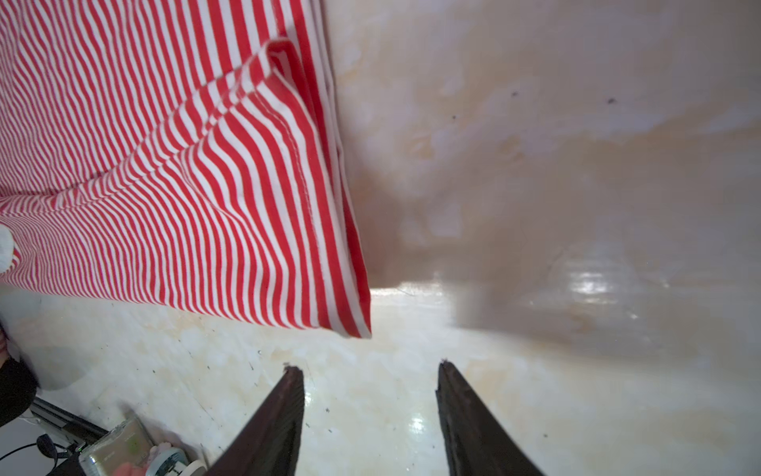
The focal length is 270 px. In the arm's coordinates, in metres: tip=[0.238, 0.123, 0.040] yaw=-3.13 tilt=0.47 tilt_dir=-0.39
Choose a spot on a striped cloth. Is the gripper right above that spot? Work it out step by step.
Striped cloth: pixel (175, 195)
Going straight down, the gripper lands at: (398, 324)
Gap right in the image ~ -0.133 m
Gap up in the image ~ 0.047 m
Image right, in the arm's axes = (cos(yaw), sin(yaw)) = (cos(-3.13), sin(-3.13)) = (-1.000, -0.012)
Image up, in the arm's axes = (-sin(yaw), cos(yaw)) = (0.012, -1.000)
Move = gap right * image right + gap up * image up = -0.133 * (-1.000, -0.012) + 0.047 * (0.012, -1.000) = (0.134, -0.045) m
Target = tip + move = (0.238, 0.123) + (0.134, -0.045) = (0.372, 0.078) m
Distance to move = sqrt(0.134**2 + (-0.045)**2) = 0.141 m
Lined up (within 0.02 m)? 0.141 >= 0.02, so no
